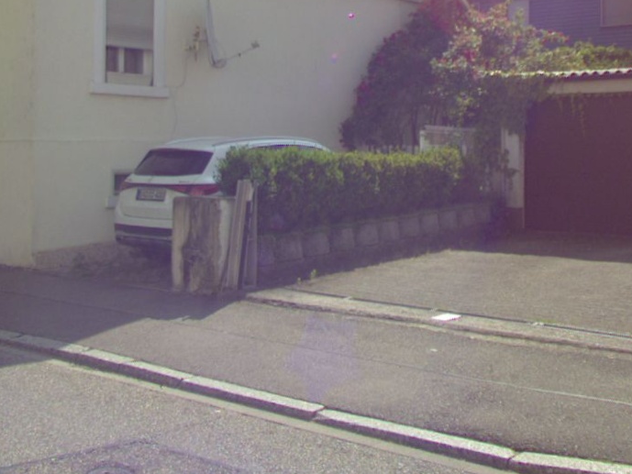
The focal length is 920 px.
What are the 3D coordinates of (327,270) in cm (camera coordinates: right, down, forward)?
(14, 37, 1083)

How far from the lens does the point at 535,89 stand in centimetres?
1431

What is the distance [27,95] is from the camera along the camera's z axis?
1147 centimetres

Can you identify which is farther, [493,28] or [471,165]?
[493,28]

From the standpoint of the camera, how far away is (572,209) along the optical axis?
568 inches

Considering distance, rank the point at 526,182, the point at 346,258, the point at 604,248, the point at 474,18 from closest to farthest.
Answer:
the point at 346,258 < the point at 604,248 < the point at 526,182 < the point at 474,18

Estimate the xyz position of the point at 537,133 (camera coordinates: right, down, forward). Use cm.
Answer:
(354, -163, 1468)

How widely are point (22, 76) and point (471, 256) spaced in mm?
6221

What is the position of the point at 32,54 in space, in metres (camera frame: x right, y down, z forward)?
(-3.60, -2.25, 11.37)

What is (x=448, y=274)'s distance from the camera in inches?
418

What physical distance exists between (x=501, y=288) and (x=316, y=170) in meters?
2.58

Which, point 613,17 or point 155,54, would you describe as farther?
point 613,17

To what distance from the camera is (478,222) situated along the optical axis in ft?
45.1

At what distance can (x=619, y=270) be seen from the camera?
1074 cm

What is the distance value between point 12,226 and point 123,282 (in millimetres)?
2140

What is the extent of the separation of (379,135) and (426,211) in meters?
4.44

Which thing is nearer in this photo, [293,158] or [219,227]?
[219,227]

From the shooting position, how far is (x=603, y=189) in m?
14.1

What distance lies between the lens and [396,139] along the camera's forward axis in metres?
15.6

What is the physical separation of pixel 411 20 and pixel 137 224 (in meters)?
8.75

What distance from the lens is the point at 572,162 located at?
47.1 ft

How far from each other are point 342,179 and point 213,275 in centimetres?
241

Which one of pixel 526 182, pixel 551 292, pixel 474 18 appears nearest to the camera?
pixel 551 292
